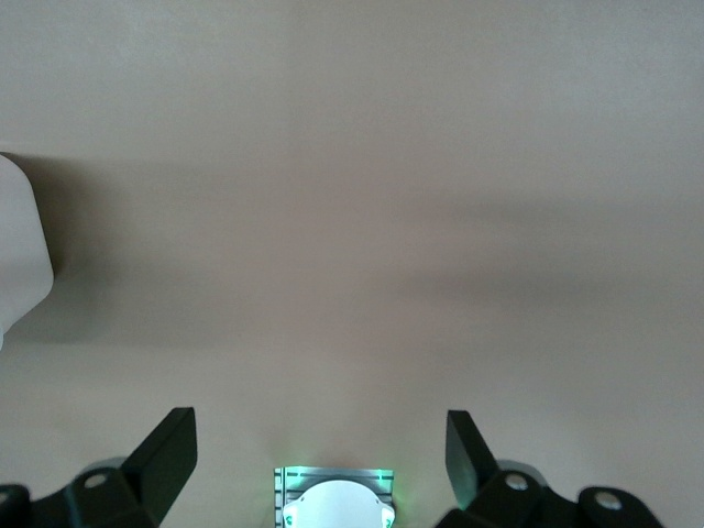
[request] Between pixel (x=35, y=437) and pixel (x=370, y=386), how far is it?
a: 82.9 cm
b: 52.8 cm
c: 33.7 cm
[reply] b
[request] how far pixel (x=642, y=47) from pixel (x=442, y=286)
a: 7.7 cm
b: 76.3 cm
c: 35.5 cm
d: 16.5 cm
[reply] c
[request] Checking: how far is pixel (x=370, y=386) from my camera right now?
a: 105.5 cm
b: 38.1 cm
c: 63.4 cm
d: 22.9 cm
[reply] c
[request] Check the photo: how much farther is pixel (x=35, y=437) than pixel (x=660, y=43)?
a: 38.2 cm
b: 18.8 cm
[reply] b
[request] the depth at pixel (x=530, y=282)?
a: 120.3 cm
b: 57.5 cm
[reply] b
